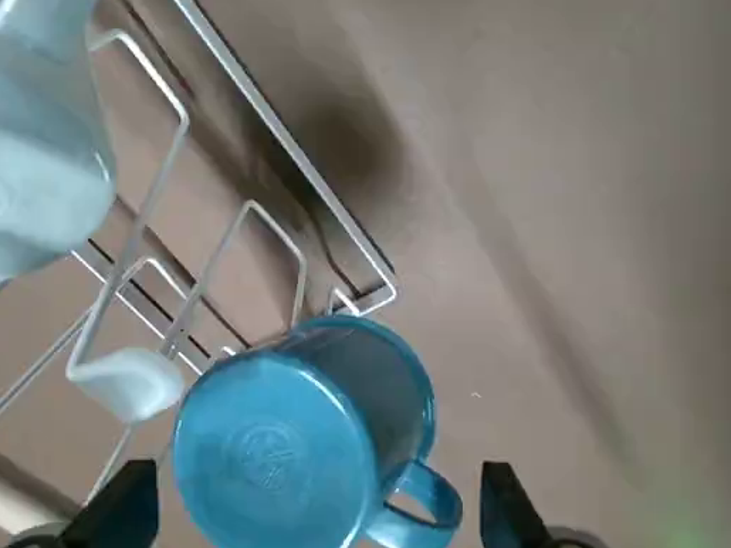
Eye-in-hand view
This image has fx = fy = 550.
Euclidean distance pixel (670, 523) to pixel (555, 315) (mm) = 250
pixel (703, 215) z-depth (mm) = 278
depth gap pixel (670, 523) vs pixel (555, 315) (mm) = 119
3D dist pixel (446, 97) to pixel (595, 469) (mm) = 294
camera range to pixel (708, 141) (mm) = 256
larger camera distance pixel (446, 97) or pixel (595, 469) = pixel (595, 469)
